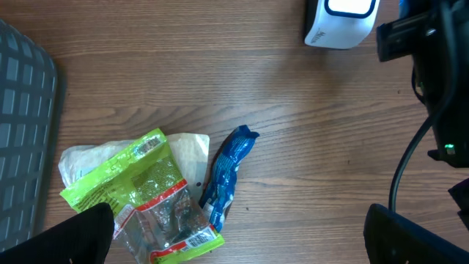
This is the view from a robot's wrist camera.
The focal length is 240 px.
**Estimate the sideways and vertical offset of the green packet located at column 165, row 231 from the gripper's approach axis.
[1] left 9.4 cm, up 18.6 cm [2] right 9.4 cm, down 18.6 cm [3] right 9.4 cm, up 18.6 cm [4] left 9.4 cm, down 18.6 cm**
4

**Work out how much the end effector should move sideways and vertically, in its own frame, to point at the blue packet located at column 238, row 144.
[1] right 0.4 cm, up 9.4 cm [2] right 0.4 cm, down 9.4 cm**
2

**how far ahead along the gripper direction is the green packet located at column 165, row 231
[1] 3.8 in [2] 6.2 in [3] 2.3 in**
2

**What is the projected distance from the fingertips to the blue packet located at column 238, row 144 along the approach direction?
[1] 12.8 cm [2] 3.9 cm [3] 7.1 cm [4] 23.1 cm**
4

